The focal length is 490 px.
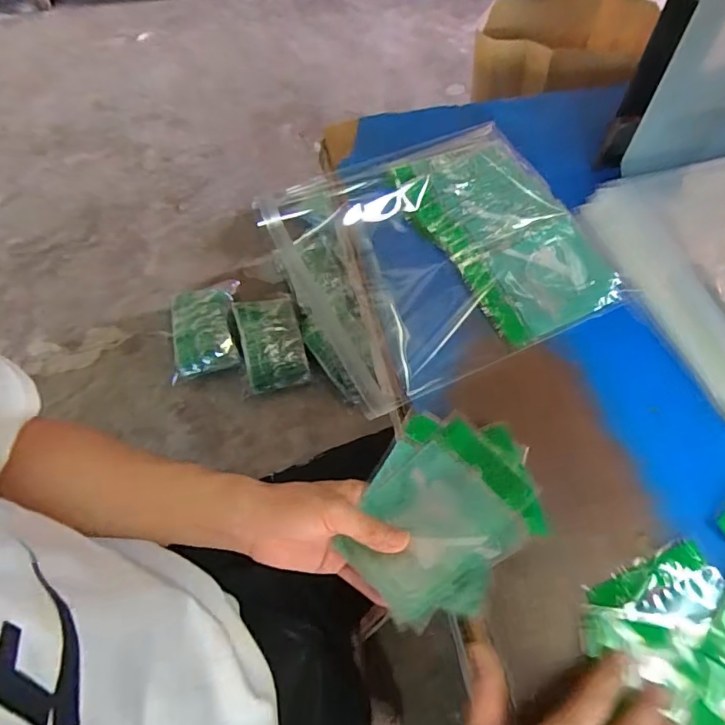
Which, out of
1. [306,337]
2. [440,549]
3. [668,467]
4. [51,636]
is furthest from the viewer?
[306,337]

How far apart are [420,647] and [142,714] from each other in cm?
81.3

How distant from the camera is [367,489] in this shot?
0.43 meters

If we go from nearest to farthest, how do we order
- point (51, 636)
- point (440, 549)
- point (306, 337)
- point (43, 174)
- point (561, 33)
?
point (51, 636)
point (440, 549)
point (561, 33)
point (306, 337)
point (43, 174)

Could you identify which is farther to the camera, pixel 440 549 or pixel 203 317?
pixel 203 317

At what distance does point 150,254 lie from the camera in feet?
5.06

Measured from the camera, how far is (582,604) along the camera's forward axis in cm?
36.1

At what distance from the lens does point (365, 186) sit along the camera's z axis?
566mm

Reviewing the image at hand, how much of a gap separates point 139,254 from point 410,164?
1.23m

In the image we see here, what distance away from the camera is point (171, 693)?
36.4cm

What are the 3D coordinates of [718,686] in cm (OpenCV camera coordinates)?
(25.8, 23.5, 32.4)

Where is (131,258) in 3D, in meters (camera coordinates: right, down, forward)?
(-0.667, -0.309, 1.574)

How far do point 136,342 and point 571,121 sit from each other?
4.097 feet

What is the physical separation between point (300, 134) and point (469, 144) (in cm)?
145.6

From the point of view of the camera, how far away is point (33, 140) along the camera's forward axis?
6.158ft

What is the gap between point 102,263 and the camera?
163.9cm

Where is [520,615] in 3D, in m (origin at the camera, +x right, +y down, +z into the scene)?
(0.119, 0.188, 0.353)

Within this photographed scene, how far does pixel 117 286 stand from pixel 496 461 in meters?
1.44

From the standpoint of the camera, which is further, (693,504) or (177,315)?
(177,315)

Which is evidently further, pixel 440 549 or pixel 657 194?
pixel 657 194

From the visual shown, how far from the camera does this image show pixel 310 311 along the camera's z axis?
1.39m

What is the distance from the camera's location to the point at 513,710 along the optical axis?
0.33 metres

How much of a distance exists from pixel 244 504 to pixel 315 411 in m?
0.87
